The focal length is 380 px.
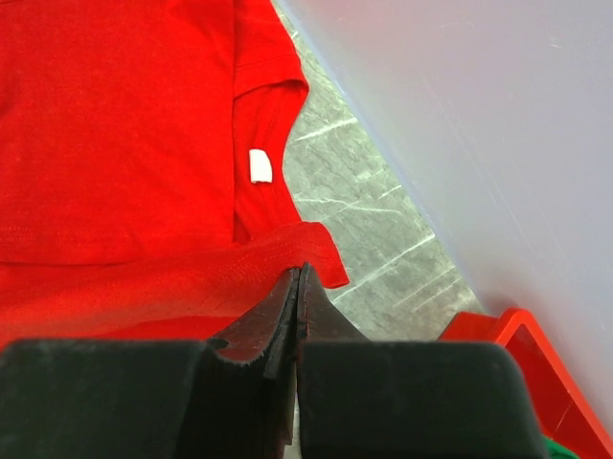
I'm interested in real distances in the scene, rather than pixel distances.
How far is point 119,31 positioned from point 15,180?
12.3cm

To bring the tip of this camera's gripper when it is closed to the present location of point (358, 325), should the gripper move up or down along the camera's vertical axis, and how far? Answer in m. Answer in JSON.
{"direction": "down", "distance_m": 0.077}

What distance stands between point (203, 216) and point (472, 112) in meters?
0.213

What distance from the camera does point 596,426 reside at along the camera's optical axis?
1.358ft

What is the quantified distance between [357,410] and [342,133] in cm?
33.8

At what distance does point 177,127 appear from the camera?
28.1cm

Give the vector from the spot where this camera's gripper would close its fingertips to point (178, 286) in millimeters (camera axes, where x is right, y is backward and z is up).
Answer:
(-65, -46, -12)

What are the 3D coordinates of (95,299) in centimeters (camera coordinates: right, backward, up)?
(-12.8, -21.9, -4.2)

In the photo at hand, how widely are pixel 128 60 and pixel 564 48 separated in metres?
0.275

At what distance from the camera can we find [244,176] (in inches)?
11.87

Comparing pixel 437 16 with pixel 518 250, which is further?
pixel 518 250

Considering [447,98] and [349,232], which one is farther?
[349,232]

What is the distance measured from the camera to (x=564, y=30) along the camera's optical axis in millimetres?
193

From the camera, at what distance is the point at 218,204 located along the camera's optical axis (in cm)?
29.2

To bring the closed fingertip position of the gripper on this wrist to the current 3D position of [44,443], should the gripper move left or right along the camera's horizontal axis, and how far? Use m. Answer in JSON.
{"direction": "left", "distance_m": 0.016}

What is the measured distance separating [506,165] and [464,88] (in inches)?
2.67

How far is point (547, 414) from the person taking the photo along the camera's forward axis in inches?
17.75

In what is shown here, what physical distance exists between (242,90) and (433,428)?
310 millimetres

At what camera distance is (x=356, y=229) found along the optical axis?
362mm

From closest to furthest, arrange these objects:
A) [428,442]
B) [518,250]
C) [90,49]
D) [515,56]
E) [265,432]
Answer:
[428,442] → [265,432] → [515,56] → [90,49] → [518,250]

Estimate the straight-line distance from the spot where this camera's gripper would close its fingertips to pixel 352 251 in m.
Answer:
0.216

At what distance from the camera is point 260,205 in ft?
1.004

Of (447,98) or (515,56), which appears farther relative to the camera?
(447,98)

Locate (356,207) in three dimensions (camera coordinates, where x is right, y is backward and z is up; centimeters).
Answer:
(4.1, -36.1, 1.9)

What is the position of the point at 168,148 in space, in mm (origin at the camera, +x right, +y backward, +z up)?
(-108, -279, 59)

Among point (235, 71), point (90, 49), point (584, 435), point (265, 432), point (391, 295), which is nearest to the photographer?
point (265, 432)

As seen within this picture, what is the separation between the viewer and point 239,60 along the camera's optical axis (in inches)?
11.87
